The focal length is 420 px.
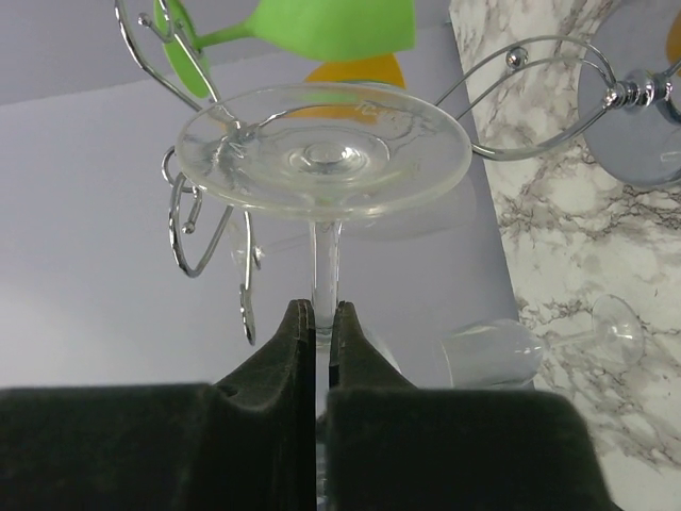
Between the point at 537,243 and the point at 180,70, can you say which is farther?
the point at 537,243

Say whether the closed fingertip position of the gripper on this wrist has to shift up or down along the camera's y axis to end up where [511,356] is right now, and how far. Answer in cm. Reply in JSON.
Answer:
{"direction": "down", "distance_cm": 7.0}

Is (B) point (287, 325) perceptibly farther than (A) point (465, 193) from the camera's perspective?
No

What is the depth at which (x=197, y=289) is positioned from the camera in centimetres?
66.5

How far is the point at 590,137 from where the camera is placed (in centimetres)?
36.1

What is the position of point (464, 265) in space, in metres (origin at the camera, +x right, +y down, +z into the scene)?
(0.194, 0.011, 0.672)

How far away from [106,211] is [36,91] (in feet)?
0.74

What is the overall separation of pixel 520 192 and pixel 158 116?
582 millimetres

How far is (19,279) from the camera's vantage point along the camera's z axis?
661 millimetres

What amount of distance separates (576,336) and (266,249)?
450 mm

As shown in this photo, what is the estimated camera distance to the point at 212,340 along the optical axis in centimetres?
65.8

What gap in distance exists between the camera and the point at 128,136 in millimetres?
688

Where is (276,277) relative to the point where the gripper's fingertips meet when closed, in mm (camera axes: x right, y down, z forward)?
(-102, 10, 518)

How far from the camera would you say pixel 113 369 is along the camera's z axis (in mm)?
652

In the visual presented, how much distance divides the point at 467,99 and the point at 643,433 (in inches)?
20.89

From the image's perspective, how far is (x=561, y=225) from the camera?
465mm

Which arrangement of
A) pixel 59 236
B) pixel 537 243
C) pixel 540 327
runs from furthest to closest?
pixel 59 236 > pixel 540 327 > pixel 537 243

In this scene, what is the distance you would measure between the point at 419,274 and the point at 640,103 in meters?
0.41

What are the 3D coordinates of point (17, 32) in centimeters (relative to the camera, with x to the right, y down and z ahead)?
(-43.1, -29.9, 54.6)

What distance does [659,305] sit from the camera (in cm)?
34.8

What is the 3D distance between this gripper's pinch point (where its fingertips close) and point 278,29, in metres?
0.21

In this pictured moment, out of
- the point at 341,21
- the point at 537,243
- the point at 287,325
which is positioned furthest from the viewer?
the point at 537,243

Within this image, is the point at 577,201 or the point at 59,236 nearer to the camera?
the point at 577,201

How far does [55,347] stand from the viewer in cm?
65.3

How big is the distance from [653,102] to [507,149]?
0.880 ft

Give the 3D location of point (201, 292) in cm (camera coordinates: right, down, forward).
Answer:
(-22.7, 5.4, 66.4)

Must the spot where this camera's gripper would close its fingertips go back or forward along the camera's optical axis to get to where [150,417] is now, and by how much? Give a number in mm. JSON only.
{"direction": "back", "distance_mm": 117}
